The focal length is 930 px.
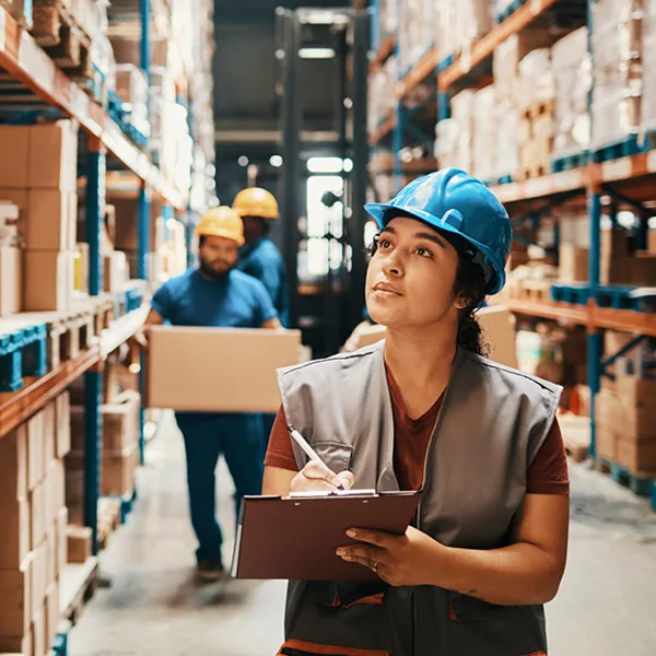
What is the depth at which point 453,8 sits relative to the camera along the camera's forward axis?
9430 millimetres

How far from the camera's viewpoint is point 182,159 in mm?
9633

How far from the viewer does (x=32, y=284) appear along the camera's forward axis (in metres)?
3.55

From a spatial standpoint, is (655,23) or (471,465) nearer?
(471,465)

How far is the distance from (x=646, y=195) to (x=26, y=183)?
655 cm

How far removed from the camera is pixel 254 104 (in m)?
18.2

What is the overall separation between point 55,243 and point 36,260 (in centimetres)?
10

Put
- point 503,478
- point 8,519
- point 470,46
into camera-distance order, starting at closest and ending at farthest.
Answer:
point 503,478
point 8,519
point 470,46

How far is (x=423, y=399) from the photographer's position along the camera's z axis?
1959 millimetres

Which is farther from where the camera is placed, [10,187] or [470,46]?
[470,46]

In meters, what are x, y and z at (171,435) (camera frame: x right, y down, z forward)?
(-1.49, 1.02, 8.88)

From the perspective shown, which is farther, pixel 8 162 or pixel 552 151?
pixel 552 151

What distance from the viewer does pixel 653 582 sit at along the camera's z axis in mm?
4805

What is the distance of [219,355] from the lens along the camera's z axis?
4.66m

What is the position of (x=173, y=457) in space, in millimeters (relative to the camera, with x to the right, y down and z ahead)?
(-1299, 1088, 7844)

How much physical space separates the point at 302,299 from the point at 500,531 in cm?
739

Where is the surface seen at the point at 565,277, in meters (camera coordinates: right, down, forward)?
(1.99, -0.42, 7.80)

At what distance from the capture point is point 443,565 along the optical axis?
1.73m

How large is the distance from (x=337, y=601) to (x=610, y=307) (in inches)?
214

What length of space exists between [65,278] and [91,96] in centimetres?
99

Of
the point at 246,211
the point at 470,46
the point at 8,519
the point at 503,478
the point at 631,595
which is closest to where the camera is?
the point at 503,478

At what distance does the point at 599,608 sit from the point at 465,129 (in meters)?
5.79

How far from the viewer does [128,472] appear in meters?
5.84
